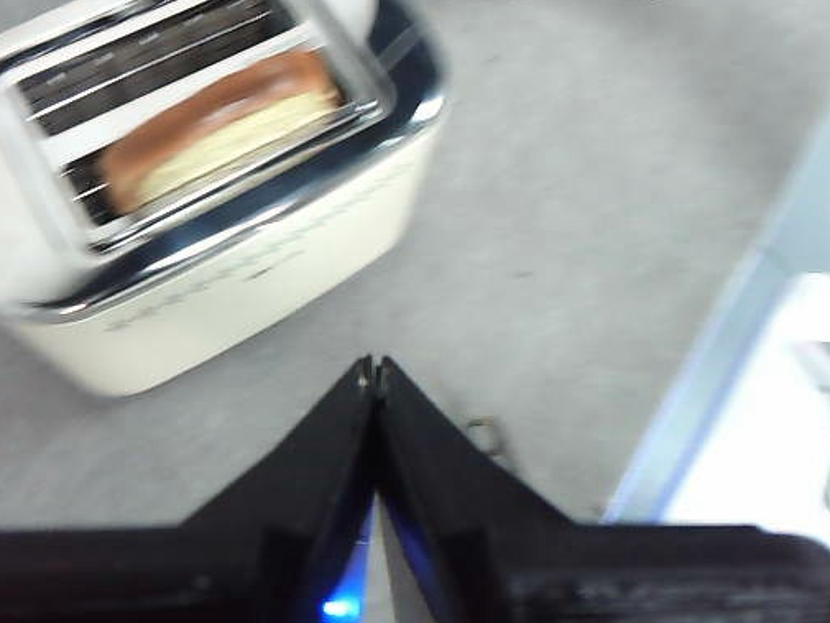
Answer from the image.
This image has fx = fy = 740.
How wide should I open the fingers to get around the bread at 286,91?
About 3.5 centimetres
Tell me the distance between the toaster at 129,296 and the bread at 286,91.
About 11.6 centimetres
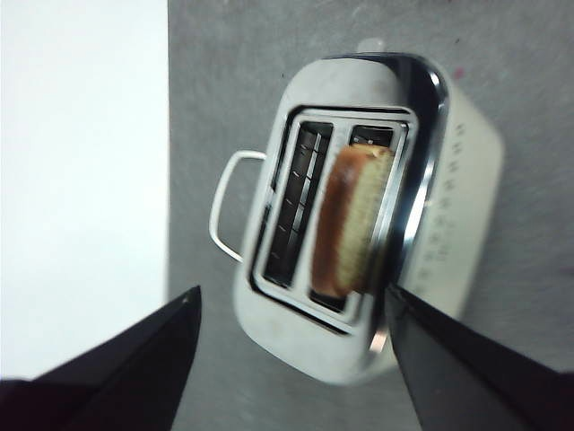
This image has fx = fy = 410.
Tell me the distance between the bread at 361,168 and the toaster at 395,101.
About 6.3 centimetres
